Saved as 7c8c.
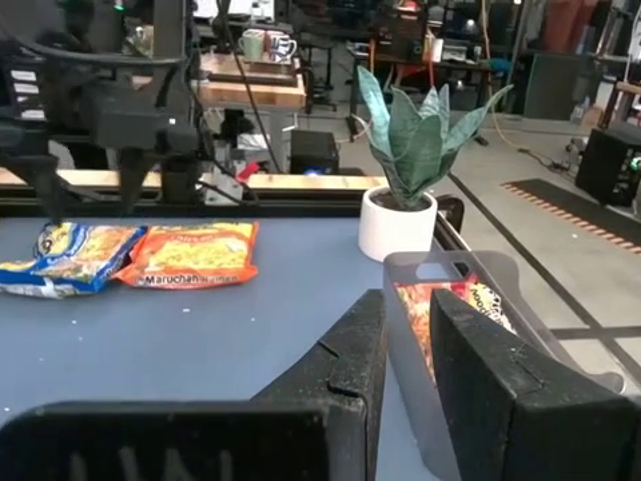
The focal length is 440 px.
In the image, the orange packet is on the left.
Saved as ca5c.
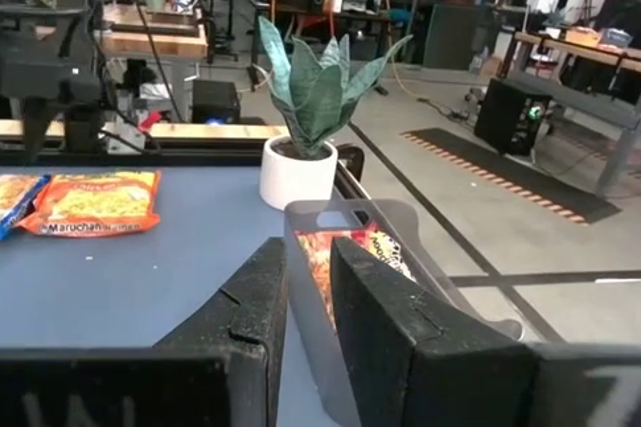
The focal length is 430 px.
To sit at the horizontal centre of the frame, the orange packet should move right.
